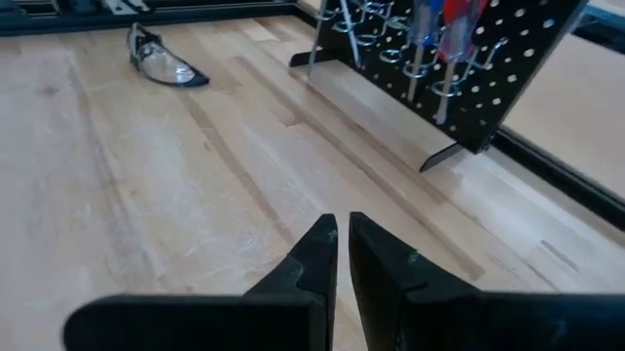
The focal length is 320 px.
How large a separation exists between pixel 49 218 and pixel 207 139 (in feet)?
0.495

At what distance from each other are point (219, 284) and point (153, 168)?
0.137 meters

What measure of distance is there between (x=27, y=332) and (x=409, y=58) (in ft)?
1.333

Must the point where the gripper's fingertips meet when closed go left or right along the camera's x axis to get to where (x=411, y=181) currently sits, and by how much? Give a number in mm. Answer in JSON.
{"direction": "right", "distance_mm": 98}

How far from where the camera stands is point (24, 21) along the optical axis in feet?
1.391

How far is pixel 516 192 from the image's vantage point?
1.176 ft

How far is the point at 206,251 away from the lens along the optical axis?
24.6 centimetres

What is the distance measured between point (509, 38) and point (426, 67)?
0.263 feet

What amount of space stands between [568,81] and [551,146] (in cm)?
30.8

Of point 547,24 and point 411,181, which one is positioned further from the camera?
point 411,181

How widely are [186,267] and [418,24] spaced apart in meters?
0.290

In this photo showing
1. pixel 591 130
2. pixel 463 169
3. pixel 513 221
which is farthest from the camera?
pixel 591 130

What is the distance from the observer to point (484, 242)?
29.8 cm

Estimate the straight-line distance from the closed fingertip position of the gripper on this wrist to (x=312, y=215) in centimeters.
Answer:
18.1

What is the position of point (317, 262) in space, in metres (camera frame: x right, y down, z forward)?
(0.002, 0.019, 0.069)

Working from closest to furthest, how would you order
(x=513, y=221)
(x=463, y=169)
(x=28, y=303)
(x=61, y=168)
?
1. (x=28, y=303)
2. (x=61, y=168)
3. (x=513, y=221)
4. (x=463, y=169)

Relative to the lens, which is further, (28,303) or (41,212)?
(41,212)

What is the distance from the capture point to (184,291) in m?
0.221

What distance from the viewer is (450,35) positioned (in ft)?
0.884

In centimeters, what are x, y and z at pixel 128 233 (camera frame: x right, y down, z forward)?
(-14.3, 4.6, 24.6)

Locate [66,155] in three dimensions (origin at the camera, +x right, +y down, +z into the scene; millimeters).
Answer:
(-227, -17, 292)

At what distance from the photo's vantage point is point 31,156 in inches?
11.22

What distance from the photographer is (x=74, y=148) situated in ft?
0.984

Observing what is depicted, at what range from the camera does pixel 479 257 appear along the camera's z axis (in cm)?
28.4

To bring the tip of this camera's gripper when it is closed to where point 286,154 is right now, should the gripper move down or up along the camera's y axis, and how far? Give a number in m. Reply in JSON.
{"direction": "up", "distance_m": 0.040}

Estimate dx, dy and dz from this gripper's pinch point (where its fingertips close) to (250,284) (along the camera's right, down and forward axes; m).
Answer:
(-0.055, 0.063, 0.124)

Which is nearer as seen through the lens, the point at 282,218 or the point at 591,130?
the point at 282,218
